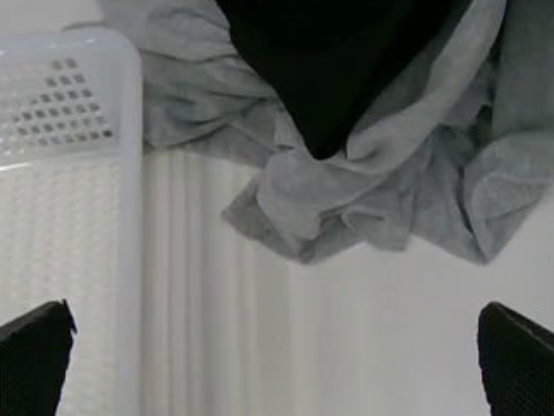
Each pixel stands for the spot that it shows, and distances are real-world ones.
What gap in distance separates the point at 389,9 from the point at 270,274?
21.0 centimetres

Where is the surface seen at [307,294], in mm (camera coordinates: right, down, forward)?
(21, 59, 461)

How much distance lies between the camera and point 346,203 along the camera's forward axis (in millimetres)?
432

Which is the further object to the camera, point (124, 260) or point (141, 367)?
point (141, 367)

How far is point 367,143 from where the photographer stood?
0.40 meters

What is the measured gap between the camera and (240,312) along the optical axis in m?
0.46

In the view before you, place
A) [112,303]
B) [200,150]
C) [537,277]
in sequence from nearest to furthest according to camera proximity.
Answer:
[537,277]
[112,303]
[200,150]

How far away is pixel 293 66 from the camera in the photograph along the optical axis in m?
0.41

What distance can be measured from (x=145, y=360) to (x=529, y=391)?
375 mm

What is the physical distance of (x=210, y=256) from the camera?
483mm

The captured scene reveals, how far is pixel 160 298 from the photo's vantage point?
0.48m

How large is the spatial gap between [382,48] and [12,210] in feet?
1.08

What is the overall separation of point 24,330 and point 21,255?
410 millimetres

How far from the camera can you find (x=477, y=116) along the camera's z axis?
1.524 ft

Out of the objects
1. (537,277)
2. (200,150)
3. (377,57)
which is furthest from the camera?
(200,150)

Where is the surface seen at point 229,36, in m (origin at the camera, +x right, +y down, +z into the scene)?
(-0.032, -0.117, 0.465)

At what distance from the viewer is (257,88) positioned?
0.49 m

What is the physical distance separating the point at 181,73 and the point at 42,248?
167 millimetres

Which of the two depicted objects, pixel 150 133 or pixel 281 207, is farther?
pixel 150 133

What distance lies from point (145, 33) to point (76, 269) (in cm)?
17.7

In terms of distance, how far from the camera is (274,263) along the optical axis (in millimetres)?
474

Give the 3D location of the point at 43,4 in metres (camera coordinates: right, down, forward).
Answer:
(-0.209, -0.183, 0.607)

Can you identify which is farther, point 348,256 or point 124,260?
point 348,256
